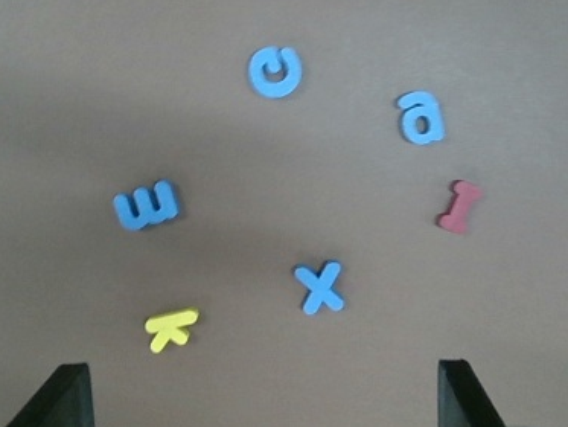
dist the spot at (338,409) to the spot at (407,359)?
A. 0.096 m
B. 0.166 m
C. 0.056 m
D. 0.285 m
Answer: C
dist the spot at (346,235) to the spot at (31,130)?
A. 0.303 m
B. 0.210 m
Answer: B
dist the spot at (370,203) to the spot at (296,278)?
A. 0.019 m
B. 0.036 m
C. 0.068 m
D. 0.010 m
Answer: C
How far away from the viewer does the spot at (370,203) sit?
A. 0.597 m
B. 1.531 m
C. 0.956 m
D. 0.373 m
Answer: D
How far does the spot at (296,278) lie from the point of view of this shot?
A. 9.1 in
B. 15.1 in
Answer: B
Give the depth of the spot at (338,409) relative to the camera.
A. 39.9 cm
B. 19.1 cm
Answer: A
